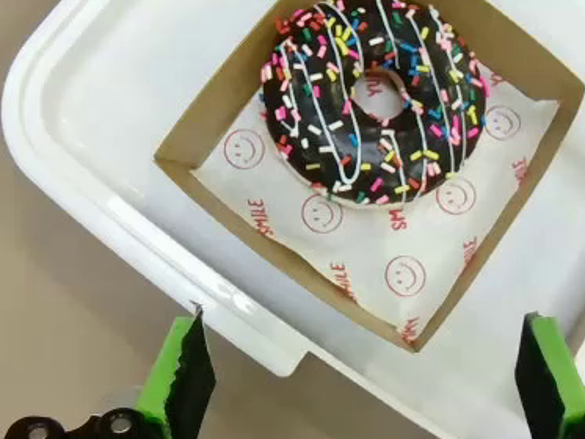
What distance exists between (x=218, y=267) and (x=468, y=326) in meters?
0.114

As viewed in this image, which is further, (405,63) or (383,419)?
(383,419)

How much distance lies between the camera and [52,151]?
228 mm

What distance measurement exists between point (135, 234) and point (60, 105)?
0.069 metres

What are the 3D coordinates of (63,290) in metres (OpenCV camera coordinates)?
(-0.106, 0.034, 0.248)

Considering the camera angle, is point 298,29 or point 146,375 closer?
point 298,29

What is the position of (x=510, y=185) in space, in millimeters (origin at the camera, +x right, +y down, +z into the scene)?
(102, -15, 253)

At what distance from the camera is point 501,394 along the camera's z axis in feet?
0.799

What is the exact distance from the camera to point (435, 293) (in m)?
0.247

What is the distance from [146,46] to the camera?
24.8 centimetres

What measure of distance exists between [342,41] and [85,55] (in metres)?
0.117

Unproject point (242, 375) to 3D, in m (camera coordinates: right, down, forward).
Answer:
(-0.023, 0.070, 0.248)

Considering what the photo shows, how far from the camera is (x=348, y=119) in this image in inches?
8.37

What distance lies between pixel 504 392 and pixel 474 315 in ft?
0.132

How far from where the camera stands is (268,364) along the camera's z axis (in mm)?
223

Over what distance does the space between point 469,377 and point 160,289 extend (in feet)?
0.461

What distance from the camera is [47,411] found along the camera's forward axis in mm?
243

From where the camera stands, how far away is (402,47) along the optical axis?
21.8 cm

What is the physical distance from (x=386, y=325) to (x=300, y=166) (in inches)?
3.05

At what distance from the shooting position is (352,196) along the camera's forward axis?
217mm

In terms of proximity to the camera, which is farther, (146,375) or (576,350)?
(146,375)
